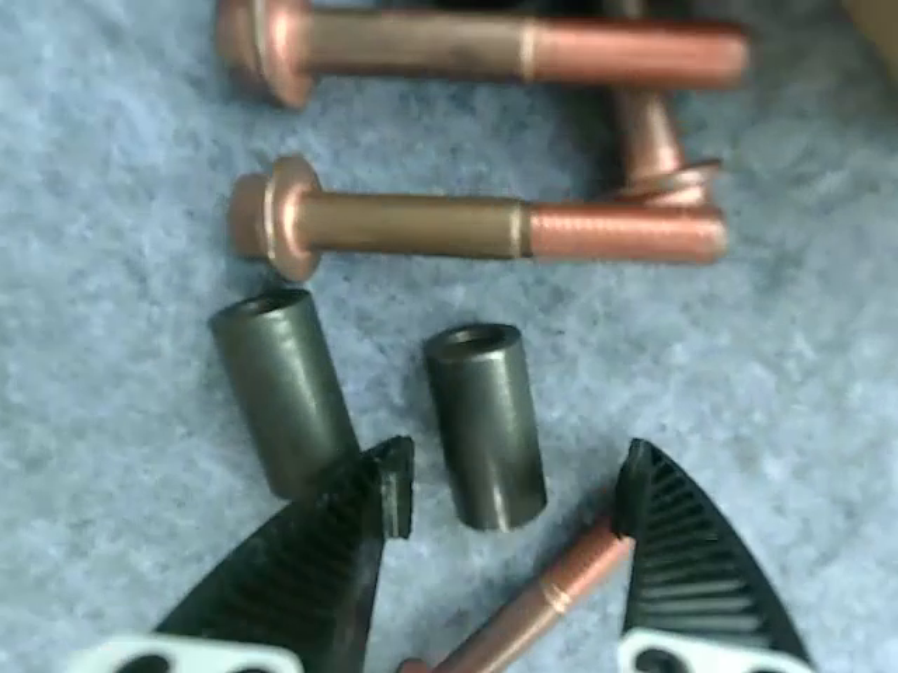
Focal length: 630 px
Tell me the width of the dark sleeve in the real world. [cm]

1.7 cm

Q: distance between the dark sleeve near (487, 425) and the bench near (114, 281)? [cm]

7.3 cm

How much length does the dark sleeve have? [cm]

3.8 cm

